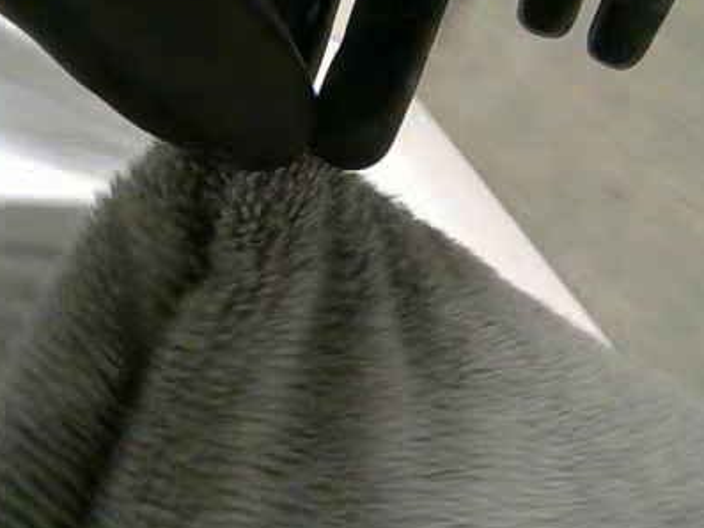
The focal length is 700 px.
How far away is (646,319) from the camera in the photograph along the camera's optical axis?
674 mm

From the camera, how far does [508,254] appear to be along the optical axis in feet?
2.254

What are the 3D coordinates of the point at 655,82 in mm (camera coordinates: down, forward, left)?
(-184, 698, -306)

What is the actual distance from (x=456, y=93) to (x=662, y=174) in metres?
0.284

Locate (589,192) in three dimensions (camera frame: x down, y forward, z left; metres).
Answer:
(-0.075, 0.729, -0.247)

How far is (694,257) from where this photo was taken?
65.1cm

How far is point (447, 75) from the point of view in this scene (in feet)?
2.895

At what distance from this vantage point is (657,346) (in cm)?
66.3

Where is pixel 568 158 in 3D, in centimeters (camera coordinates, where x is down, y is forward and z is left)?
(-11.4, 75.2, -23.3)

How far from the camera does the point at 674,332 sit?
25.77 inches

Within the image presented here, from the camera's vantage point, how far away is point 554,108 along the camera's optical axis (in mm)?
773

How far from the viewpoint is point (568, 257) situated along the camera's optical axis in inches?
28.99

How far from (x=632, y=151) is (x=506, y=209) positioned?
0.150 meters

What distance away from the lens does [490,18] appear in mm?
849
